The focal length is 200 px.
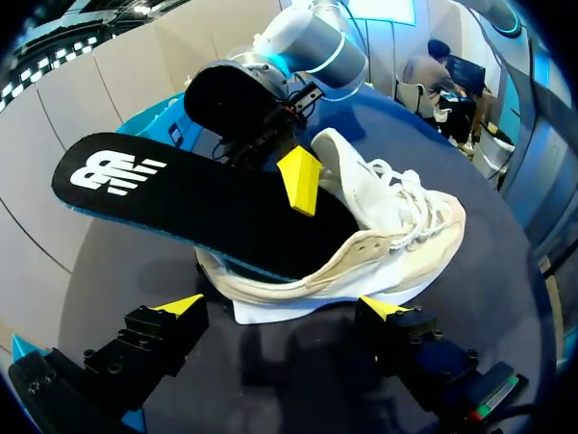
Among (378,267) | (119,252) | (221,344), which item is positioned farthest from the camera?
(119,252)

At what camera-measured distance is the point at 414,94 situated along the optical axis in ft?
4.33

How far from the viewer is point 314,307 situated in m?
0.18

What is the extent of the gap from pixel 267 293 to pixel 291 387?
0.355ft

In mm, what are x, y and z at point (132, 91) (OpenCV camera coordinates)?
(-1807, -1490, 1497)

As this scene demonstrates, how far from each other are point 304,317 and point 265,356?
0.06 metres

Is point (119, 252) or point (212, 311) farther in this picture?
point (119, 252)

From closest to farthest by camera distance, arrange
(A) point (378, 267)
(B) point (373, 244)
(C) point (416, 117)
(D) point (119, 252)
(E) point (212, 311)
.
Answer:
(B) point (373, 244) < (A) point (378, 267) < (E) point (212, 311) < (D) point (119, 252) < (C) point (416, 117)

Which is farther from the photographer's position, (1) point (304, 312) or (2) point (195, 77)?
(1) point (304, 312)

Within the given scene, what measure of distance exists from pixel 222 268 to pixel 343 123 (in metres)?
0.44

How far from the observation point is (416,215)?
5.70 inches

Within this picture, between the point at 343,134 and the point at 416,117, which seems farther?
the point at 416,117

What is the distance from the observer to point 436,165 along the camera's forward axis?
30.8 centimetres

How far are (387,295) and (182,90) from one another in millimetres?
2837

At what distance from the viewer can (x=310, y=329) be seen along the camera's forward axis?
17.8 centimetres

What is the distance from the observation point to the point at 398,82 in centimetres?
142.0

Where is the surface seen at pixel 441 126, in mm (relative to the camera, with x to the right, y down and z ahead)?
(1527, -906, 1449)

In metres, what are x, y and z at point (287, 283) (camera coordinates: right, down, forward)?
(-0.001, 0.044, 0.130)

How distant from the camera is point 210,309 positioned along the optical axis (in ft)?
0.67

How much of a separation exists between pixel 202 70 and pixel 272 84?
0.11 metres

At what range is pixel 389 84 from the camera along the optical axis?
1.56m

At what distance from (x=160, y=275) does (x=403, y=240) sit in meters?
0.30

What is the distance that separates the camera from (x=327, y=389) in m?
0.14
